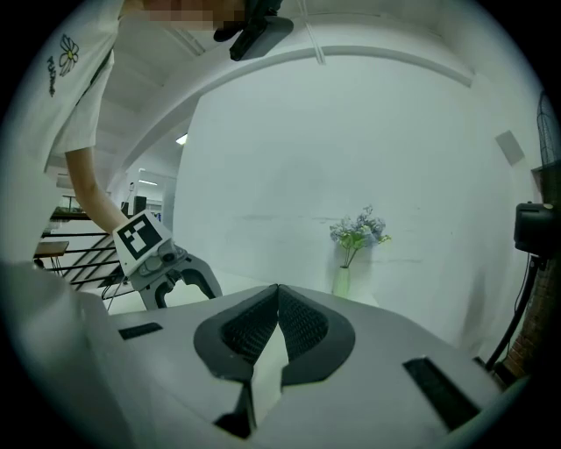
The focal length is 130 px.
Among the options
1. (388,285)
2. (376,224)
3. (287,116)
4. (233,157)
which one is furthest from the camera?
(233,157)

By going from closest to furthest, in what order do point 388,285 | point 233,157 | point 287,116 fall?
point 388,285 < point 287,116 < point 233,157

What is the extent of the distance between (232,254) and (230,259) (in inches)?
1.11

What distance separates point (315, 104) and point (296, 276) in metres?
0.730

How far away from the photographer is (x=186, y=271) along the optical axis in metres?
0.192

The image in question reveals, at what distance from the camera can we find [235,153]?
585mm

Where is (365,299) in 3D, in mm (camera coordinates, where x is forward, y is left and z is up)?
(393, -304, -279)

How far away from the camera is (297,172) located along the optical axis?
1.579 feet

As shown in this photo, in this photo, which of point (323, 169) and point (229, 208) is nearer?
point (323, 169)

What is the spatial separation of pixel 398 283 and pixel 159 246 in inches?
26.28

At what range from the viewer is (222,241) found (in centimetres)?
59.4

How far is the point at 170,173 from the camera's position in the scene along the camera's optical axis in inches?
116.19

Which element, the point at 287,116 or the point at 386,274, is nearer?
the point at 386,274

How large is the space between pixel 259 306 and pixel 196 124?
1171mm

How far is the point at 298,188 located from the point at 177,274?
17.11 inches

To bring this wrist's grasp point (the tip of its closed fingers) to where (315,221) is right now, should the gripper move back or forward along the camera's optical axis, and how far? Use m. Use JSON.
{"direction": "forward", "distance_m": 0.349}

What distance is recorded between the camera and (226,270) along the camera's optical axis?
0.582m

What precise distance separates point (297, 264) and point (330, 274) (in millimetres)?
121

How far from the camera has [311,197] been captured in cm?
46.2

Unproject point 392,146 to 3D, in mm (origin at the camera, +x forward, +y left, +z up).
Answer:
(372, -413, 282)

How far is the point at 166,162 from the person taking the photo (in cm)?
272.6

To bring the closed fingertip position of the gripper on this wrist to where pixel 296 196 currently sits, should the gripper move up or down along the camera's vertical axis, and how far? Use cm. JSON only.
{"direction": "up", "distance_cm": 14.6}

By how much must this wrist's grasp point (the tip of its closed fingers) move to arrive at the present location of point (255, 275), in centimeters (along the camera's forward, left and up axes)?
(42.2, 10.3, -17.1)

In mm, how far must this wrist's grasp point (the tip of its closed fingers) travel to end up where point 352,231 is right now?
263

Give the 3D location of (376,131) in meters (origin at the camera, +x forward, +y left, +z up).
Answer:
(0.390, -0.365, 0.348)

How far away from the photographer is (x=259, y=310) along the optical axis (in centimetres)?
7.7

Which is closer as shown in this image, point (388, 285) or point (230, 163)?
point (388, 285)
